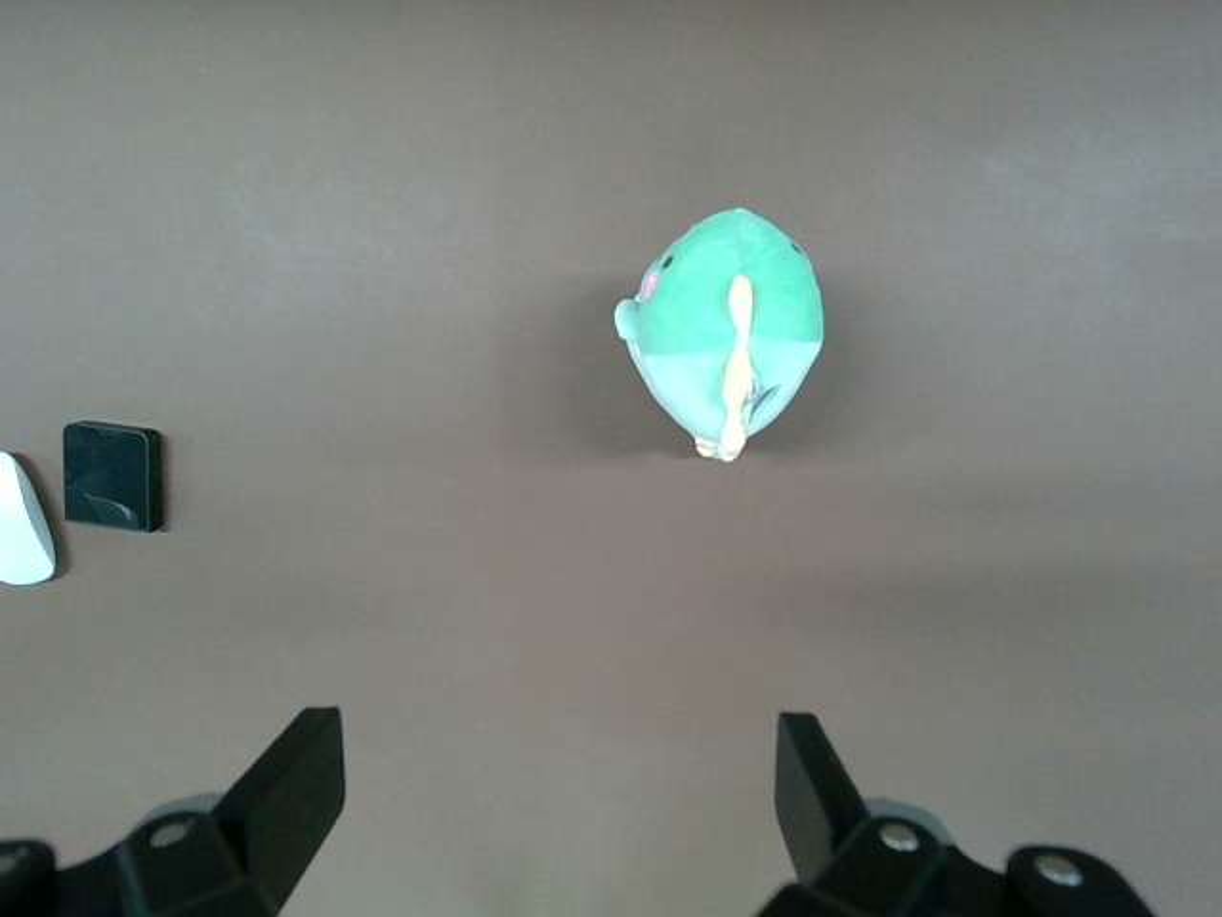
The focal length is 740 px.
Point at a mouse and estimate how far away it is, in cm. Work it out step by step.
Location: (23, 522)
Edge pixels: (28, 478), (28, 583)
Size in the image = 583 - 478 = 105 px
True size ~ 9.1 cm
Distance from the camera = focal length * true size / size in the image = 740 * 9.1 / 105 = 64.1 cm
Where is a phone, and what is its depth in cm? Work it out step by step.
Location: (113, 476)
Edge pixels: (113, 425), (113, 528)
Size in the image = 528 - 425 = 103 px
True size ~ 8.6 cm
Distance from the camera = focal length * true size / size in the image = 740 * 8.6 / 103 = 61.8 cm
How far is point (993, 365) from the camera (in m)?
0.55
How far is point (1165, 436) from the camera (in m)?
0.55
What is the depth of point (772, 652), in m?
0.60
